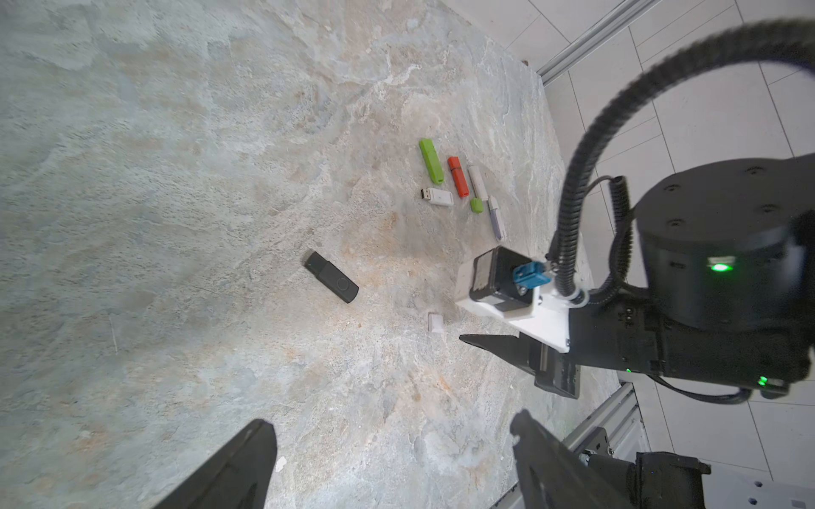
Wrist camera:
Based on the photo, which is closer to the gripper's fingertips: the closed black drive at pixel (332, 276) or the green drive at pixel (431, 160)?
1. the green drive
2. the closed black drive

2

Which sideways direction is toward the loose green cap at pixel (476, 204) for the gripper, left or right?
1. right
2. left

1

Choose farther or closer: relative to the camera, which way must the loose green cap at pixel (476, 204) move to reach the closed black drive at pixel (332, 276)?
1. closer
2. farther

1

